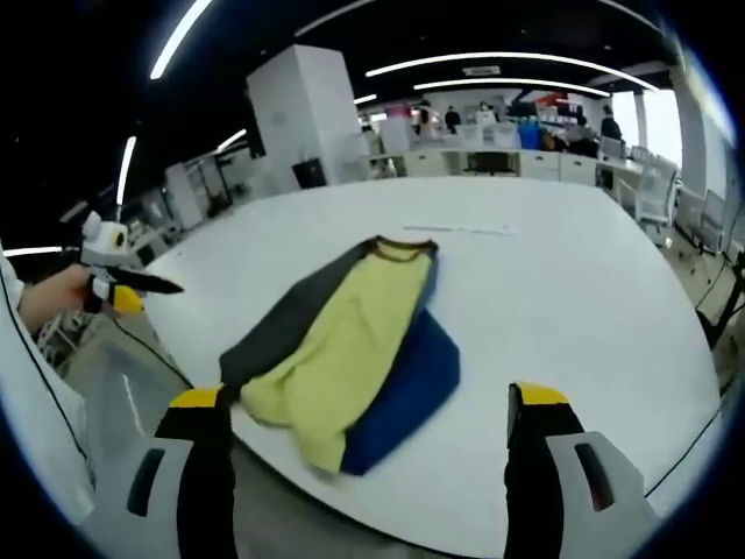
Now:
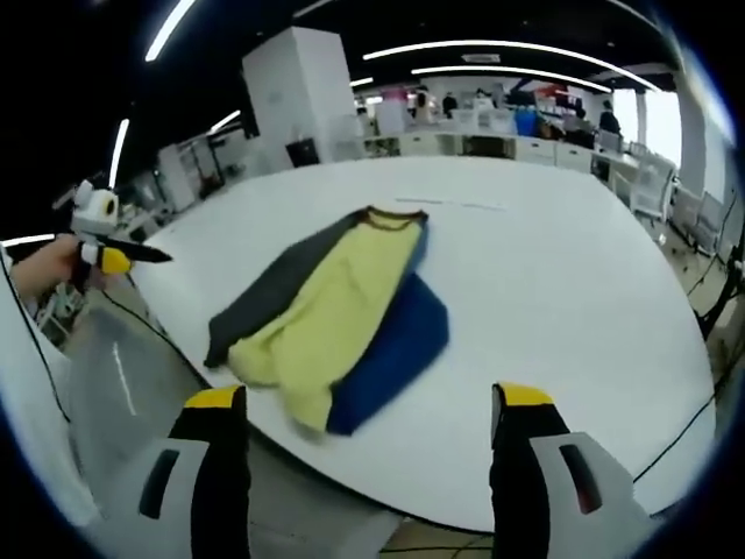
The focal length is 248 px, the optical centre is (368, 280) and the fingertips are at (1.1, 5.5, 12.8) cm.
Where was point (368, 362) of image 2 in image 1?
[381, 405]
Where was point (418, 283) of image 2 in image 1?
[429, 320]
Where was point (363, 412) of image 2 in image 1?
[377, 453]
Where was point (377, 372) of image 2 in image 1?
[390, 414]
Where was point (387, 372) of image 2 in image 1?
[399, 415]
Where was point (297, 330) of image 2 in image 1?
[308, 370]
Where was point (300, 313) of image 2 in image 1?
[311, 353]
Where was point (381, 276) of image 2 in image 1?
[391, 313]
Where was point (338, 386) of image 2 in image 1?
[351, 429]
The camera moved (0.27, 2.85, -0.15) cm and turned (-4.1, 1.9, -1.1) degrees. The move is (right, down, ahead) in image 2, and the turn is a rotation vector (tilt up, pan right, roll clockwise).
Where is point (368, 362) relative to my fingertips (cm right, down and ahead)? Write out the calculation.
Match in image 1: (381, 405)
Lens distortion: too large to triangulate
Estimated depth ≈ 24.1 cm
Right of the camera ≈ 0.0 cm
Down from the camera ≈ 8.3 cm
Offset = (right, down, depth) - fingertips = (0.0, 8.3, 24.1) - (1.1, 5.5, 12.8) = (-1.1, 2.8, 11.3) cm
Between the fingers? no
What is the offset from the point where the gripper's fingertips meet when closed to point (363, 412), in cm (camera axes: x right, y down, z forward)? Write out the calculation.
Match in image 1: (377, 453)
Lens distortion: too large to triangulate
Estimated depth ≈ 20.5 cm
Right of the camera ≈ -0.4 cm
Down from the camera ≈ 12.1 cm
Offset = (right, down, depth) - fingertips = (-0.4, 12.1, 20.5) - (1.1, 5.5, 12.8) = (-1.5, 6.6, 7.7) cm
Between the fingers? no
